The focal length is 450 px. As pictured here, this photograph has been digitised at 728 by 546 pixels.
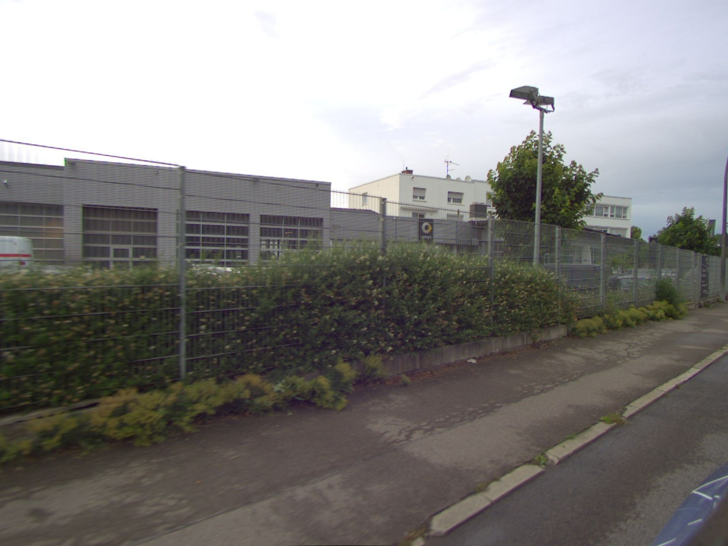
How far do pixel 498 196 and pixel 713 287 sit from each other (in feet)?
41.6

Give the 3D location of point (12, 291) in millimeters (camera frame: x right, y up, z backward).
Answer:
(-2510, -127, -3115)

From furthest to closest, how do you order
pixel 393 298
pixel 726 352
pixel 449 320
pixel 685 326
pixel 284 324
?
pixel 685 326, pixel 726 352, pixel 449 320, pixel 393 298, pixel 284 324

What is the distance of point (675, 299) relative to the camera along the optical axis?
13915 millimetres

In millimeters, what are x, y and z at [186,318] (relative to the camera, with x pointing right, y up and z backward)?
(-1582, -389, -3961)

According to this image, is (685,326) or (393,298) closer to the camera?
(393,298)

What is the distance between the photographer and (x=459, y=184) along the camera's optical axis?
1980 inches

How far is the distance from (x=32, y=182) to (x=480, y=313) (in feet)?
89.3

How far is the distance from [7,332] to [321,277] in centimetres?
289

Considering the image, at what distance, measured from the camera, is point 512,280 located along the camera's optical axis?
765 centimetres

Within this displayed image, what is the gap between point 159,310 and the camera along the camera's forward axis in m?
3.85

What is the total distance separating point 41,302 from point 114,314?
51 cm

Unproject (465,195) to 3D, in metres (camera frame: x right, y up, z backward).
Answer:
(11.25, 8.33, -50.79)

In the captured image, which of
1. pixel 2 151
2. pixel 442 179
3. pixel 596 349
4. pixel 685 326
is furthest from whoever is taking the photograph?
pixel 442 179

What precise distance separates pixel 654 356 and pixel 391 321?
5.01 metres

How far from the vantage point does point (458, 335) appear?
655 cm

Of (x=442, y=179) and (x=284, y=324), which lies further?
(x=442, y=179)

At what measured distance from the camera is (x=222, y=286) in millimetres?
4252

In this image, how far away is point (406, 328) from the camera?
577 centimetres

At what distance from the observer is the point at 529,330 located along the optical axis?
8056 millimetres

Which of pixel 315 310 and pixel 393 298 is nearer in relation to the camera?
pixel 315 310

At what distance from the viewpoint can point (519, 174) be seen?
12.7m

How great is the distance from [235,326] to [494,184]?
35.5 ft
